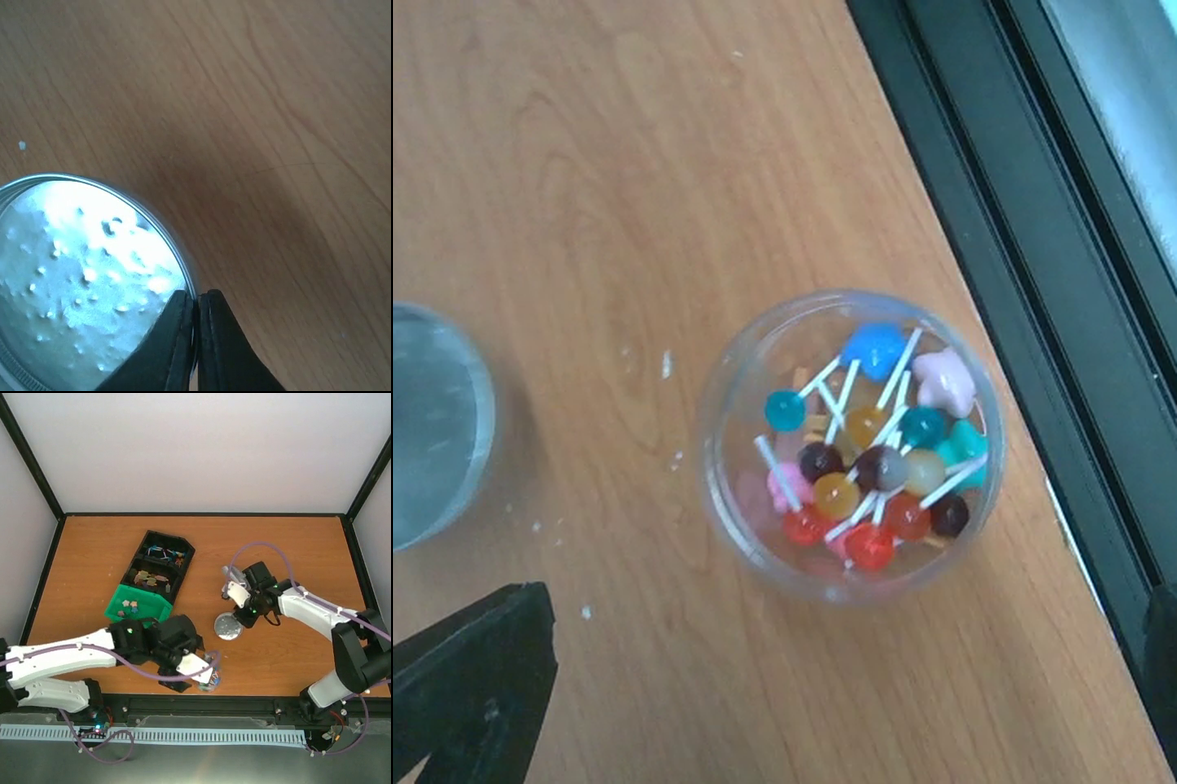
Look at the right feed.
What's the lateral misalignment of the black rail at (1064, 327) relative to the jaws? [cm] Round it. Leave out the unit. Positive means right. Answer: 7
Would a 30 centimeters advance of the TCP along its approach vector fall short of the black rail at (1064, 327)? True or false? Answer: False.
